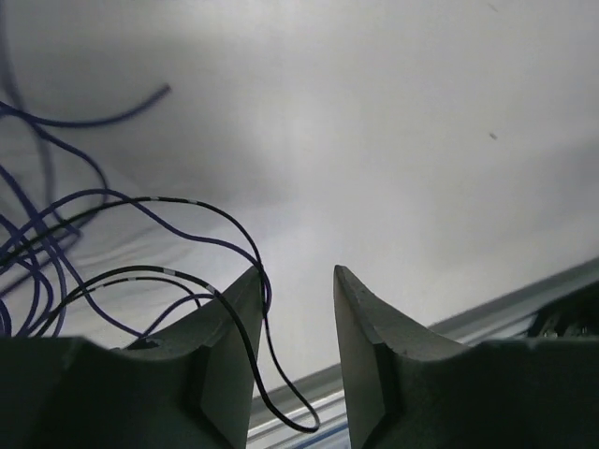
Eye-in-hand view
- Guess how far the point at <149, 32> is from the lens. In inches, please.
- The distance between the lens and the point at <149, 32> is 4.5 inches.
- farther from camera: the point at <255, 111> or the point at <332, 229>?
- Out of the point at <255, 111> and the point at <332, 229>, the one further from the camera is the point at <332, 229>.
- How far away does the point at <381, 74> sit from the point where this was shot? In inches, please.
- The point at <381, 74> has a depth from the camera of 5.9 inches.
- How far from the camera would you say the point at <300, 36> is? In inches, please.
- The point at <300, 36> appears at a camera distance of 5.1 inches.
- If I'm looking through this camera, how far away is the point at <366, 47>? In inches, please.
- The distance from the camera to the point at <366, 47> is 5.6 inches.
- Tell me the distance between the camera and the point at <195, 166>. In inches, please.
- The camera is separated from the point at <195, 166> by 5.7 inches.
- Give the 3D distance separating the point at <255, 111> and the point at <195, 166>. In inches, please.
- From the point at <255, 111> to the point at <195, 166> it is 1.3 inches.
